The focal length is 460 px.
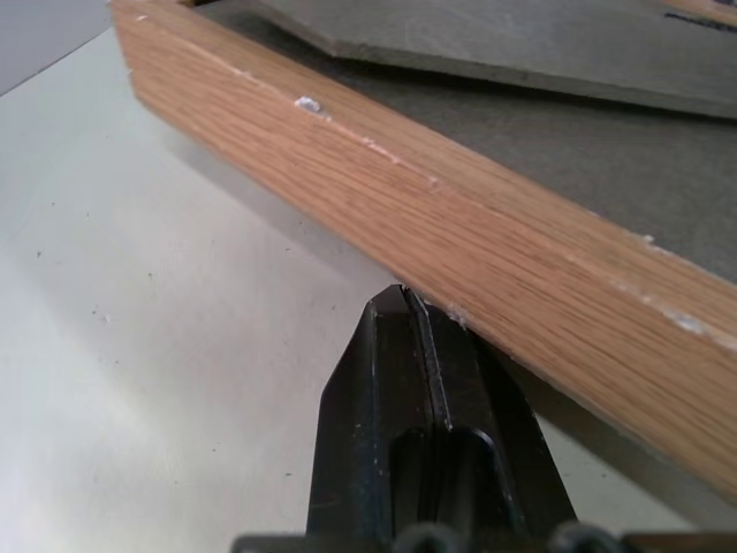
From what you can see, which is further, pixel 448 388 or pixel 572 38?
pixel 572 38

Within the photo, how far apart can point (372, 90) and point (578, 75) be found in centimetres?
3.9

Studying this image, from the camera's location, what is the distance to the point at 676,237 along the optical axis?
0.245ft

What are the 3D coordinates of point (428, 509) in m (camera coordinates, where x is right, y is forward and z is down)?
(0.008, 0.063, 0.032)

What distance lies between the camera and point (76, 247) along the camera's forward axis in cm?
11.4

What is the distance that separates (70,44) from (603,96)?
0.172 m

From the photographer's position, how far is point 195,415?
9.3cm

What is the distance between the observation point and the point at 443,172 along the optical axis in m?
0.061

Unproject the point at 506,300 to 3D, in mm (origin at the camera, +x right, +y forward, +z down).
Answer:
(18, 61, 3)

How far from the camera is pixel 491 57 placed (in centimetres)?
7.7

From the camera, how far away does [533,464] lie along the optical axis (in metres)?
0.062

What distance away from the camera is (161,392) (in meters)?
0.096

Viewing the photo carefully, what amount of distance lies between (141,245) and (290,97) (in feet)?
0.221

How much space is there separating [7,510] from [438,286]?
0.294ft

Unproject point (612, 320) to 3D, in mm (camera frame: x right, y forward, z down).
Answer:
(29, 54, 5)

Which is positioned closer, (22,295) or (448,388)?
(448,388)

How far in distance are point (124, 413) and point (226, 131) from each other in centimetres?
6.2

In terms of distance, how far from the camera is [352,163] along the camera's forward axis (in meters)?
0.066

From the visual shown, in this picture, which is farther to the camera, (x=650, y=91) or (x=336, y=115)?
(x=650, y=91)

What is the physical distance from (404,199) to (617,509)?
70 mm

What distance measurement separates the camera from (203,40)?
0.076 m
